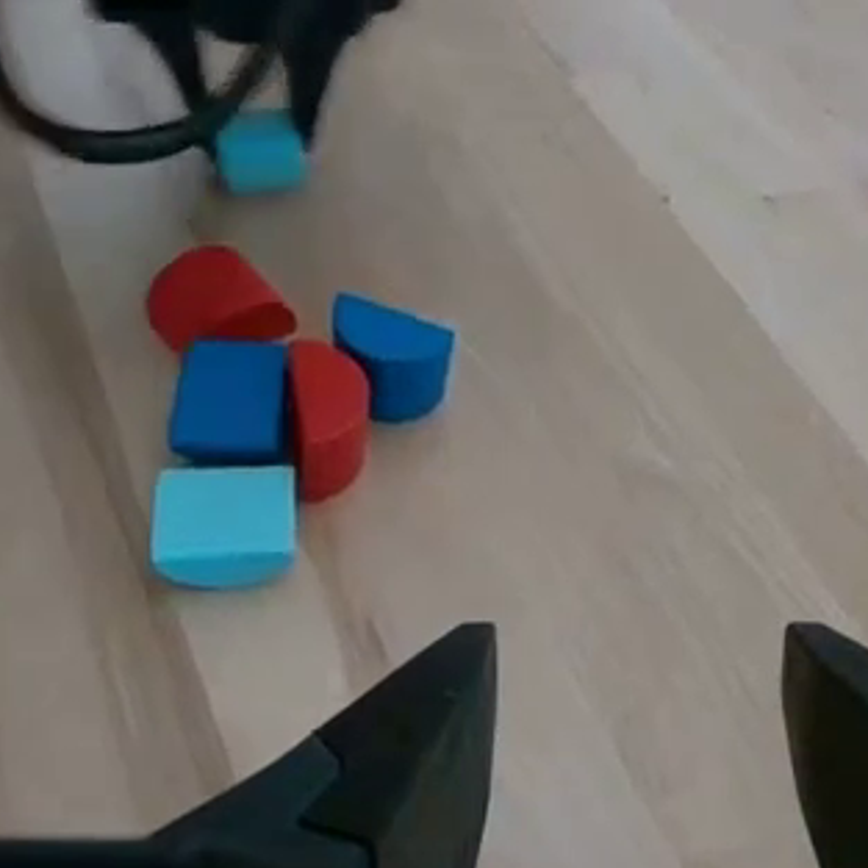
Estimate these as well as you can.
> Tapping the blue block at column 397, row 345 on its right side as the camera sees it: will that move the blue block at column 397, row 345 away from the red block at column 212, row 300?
No.
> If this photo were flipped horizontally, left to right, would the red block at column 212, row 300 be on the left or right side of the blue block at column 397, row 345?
Right.
